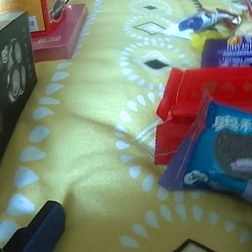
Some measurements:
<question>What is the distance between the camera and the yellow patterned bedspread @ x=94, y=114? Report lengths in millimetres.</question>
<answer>It's 173 mm away.</answer>
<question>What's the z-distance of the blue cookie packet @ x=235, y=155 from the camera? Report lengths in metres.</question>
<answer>0.112 m or so.</answer>
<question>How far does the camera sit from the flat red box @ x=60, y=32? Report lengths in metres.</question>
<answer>About 0.260 m.</answer>
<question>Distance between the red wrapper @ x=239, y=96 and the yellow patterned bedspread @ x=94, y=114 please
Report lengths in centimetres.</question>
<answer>The distance is about 10.7 cm.</answer>
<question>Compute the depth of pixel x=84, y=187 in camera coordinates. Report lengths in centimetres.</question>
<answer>Its depth is about 12.7 cm.</answer>
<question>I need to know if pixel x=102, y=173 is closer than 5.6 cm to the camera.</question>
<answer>no</answer>
